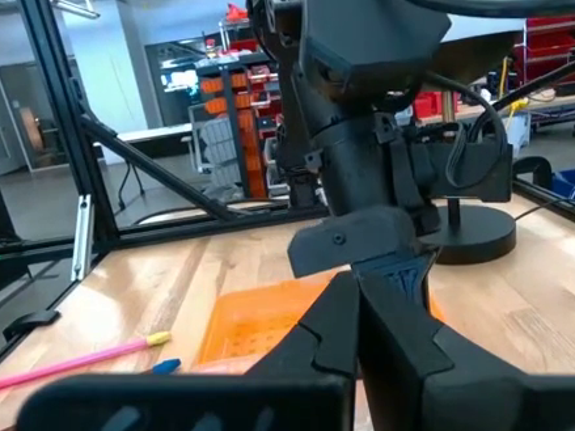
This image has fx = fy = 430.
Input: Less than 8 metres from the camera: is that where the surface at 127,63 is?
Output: Yes.
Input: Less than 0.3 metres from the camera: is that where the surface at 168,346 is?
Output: No.
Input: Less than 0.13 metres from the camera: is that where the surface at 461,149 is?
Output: No.
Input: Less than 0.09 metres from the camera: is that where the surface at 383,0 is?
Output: No.
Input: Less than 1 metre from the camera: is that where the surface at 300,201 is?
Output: Yes.
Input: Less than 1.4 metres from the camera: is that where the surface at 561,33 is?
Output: No.
